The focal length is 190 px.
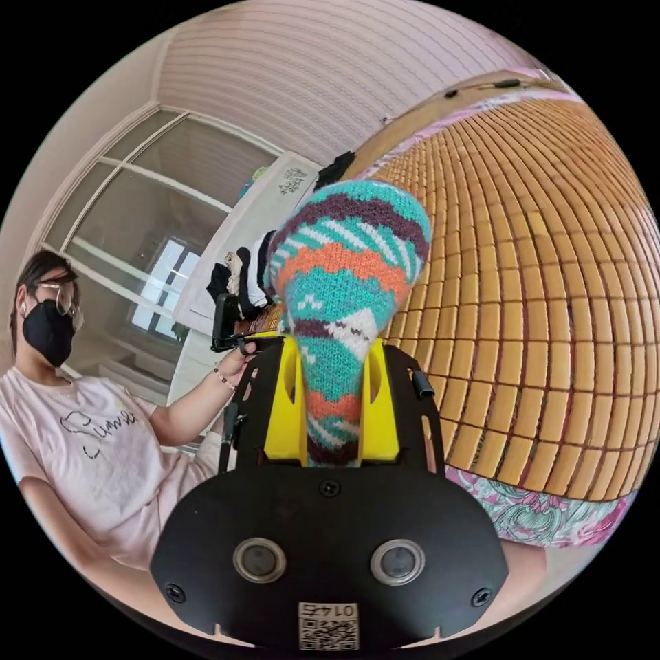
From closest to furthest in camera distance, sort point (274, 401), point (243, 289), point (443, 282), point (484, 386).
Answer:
point (274, 401), point (484, 386), point (443, 282), point (243, 289)

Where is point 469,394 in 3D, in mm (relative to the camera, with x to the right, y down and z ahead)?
(181, 75, 206)

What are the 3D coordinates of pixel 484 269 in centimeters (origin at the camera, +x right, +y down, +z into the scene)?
(23.8, -10.6, 23.2)

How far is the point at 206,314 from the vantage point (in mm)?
1200

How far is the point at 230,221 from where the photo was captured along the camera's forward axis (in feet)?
3.98

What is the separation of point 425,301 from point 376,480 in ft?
1.06

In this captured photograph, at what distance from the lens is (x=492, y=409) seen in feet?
0.57

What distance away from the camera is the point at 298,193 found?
1416 mm

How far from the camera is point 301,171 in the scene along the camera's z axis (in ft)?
4.62

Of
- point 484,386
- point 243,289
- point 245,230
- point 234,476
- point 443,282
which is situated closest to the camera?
point 234,476

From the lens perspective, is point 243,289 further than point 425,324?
Yes

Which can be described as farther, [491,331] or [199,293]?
[199,293]

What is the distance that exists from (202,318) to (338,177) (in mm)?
1410

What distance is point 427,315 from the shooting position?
299 mm

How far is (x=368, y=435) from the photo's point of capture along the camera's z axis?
0.210ft

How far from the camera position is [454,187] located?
313mm

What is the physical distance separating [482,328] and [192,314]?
1.49m

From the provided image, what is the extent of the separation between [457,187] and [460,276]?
0.861ft

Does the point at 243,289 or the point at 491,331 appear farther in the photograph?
the point at 243,289

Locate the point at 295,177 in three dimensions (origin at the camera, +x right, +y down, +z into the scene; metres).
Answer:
(-0.318, -1.456, 1.393)

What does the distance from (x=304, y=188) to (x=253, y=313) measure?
1332 mm

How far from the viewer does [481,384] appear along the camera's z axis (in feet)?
0.65

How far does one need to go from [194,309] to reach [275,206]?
3.377 feet
